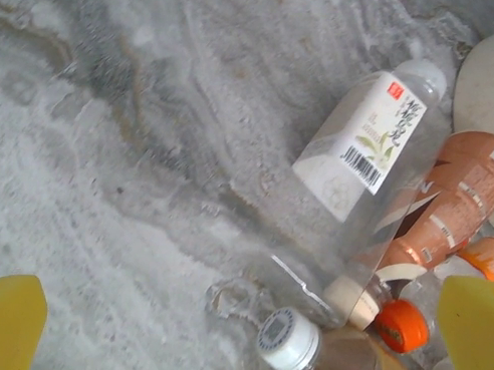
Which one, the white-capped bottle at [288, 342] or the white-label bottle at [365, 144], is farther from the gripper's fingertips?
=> white-label bottle
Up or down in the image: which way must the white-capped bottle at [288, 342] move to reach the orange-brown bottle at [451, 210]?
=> up
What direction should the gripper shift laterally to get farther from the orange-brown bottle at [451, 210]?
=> left
